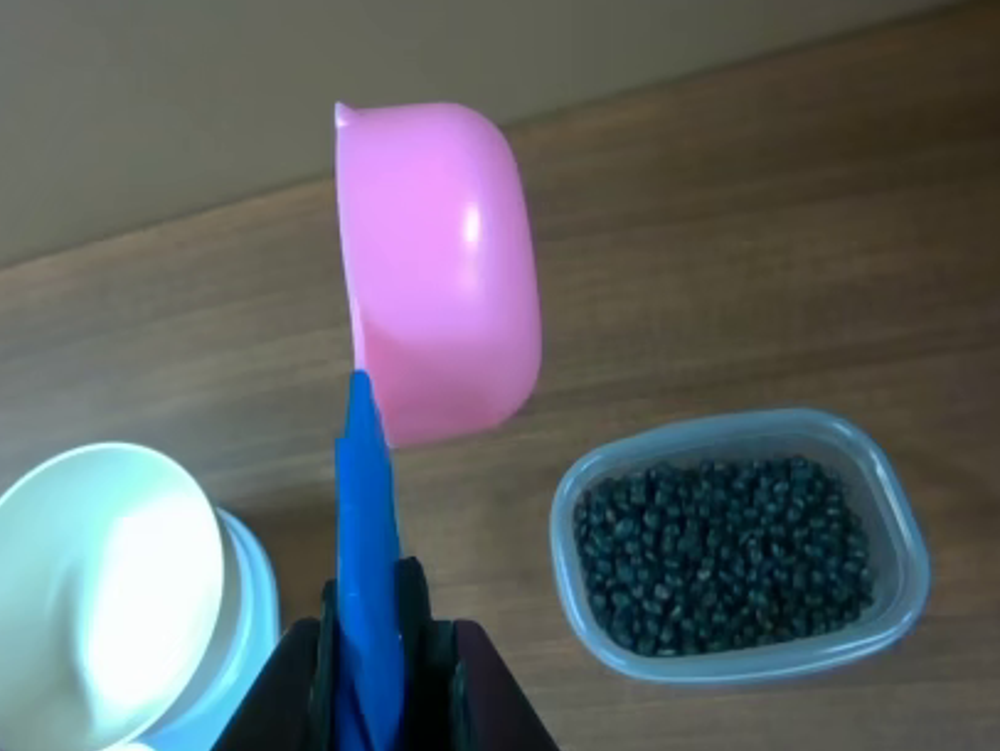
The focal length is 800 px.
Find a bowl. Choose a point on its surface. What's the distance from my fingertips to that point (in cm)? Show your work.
Where the fingertips would meet: pixel (389, 661), depth ~ 9.5 cm
Bowl: pixel (779, 432), depth ~ 39.5 cm
Forward = object depth - fingertip depth = 39.5 - 9.5 = 30.0 cm
Right of the fingertips ~ 19.3 cm
Down from the fingertips ~ -0.3 cm
Straight-line distance = sqrt(forward**2 + right**2 + down**2) = sqrt(30.0**2 + 19.3**2 + (-0.3)**2) = 35.7 cm
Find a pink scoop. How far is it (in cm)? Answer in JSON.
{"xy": [434, 225], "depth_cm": 13.7}
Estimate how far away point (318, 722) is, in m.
0.07
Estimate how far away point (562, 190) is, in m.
0.57
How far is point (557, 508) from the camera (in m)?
0.40
